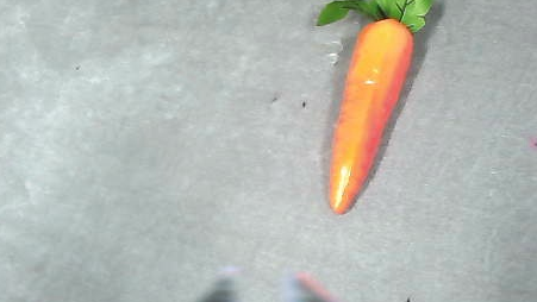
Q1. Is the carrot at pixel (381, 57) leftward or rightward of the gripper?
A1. right

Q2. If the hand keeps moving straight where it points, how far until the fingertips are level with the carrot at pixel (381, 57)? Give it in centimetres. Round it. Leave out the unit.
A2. 25

